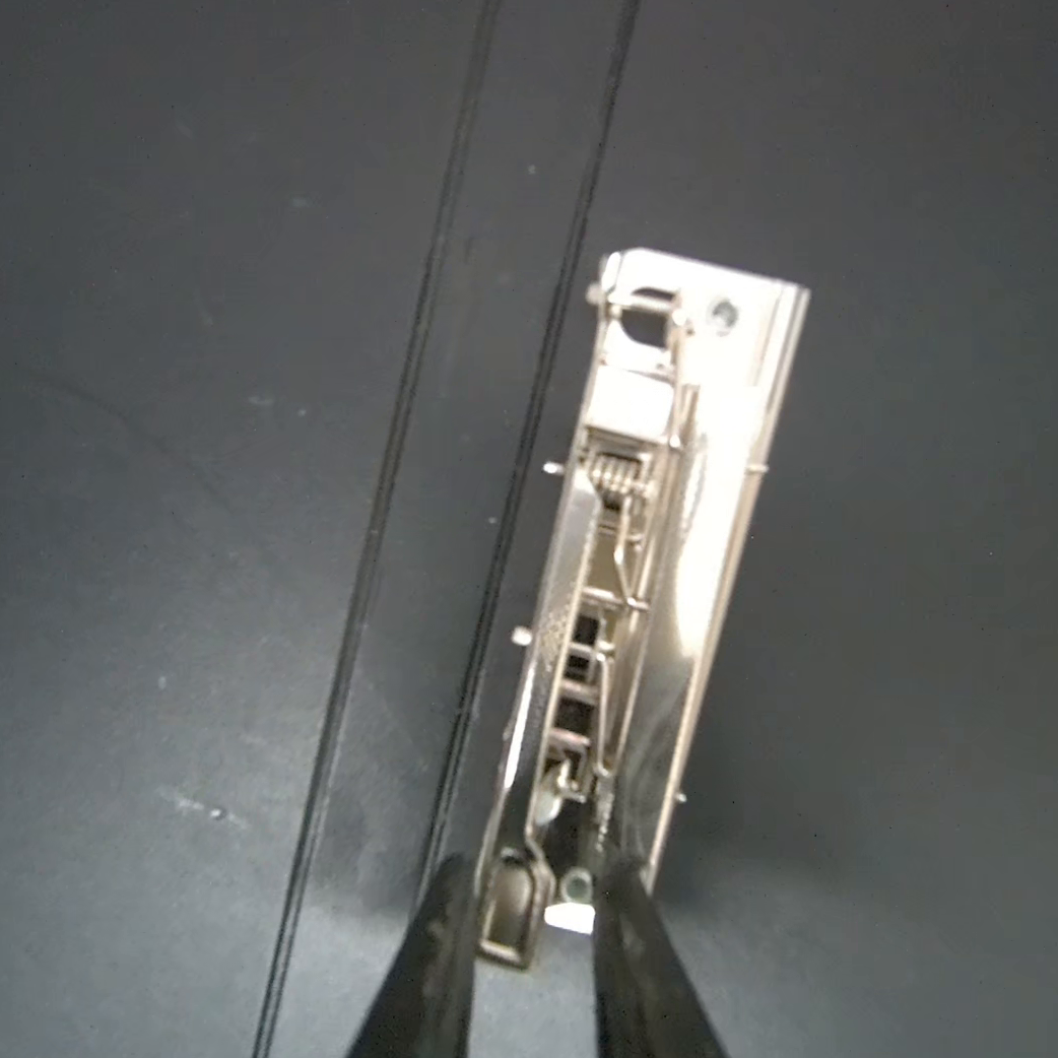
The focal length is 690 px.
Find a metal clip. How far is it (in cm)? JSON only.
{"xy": [661, 470], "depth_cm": 10.7}
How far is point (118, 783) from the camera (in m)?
0.117
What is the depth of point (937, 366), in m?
0.110
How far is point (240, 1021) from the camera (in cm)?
12.1
